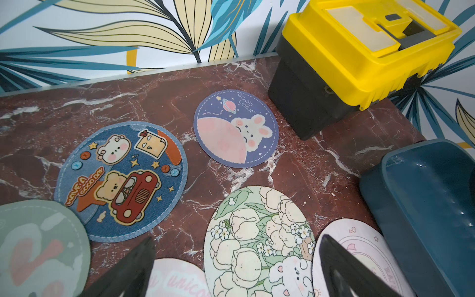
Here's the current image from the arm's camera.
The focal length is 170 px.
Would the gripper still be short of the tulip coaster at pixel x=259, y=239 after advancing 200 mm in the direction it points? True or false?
False.

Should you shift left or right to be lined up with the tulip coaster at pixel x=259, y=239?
Right.

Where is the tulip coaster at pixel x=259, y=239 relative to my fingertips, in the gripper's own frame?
Right 36 mm, down 149 mm and forward 108 mm.

